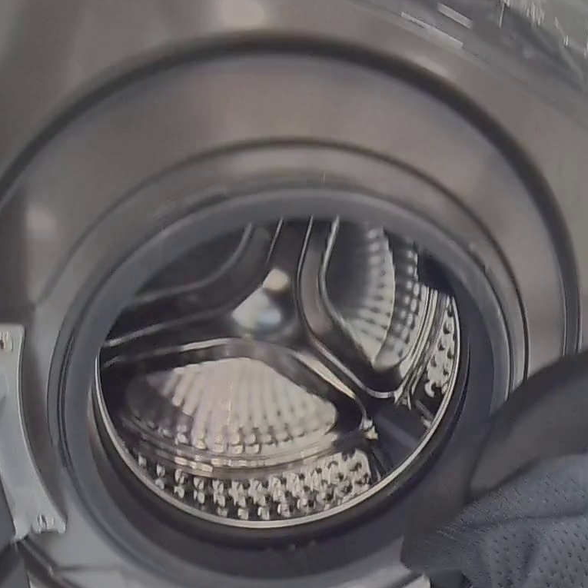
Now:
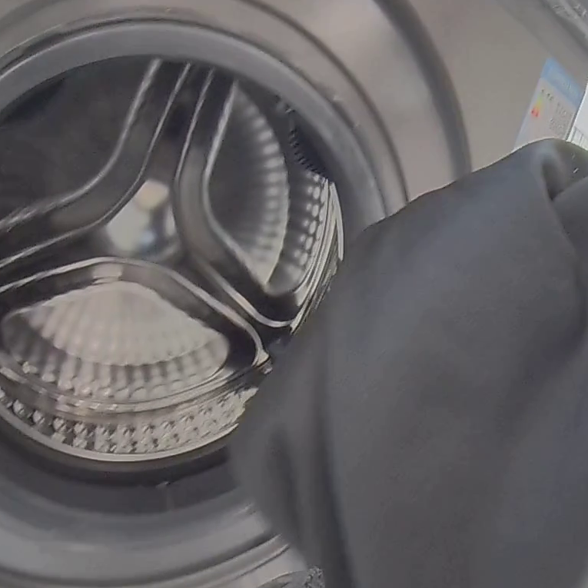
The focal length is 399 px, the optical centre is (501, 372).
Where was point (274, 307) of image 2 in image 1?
[380, 381]
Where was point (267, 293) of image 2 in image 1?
[374, 368]
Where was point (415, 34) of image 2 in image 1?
[533, 178]
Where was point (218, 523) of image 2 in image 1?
[344, 587]
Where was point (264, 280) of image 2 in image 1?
[372, 357]
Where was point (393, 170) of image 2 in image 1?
[514, 295]
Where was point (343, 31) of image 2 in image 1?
[474, 182]
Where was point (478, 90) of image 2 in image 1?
[584, 219]
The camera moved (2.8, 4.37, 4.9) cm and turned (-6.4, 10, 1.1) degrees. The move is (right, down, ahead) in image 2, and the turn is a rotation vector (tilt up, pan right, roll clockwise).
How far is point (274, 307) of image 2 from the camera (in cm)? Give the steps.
Match in image 1: (380, 381)
Lens distortion: too large to triangulate
Estimated depth ≈ 51.5 cm
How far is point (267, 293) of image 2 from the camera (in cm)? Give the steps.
Match in image 1: (374, 368)
Lens distortion: too large to triangulate
Estimated depth ≈ 50.1 cm
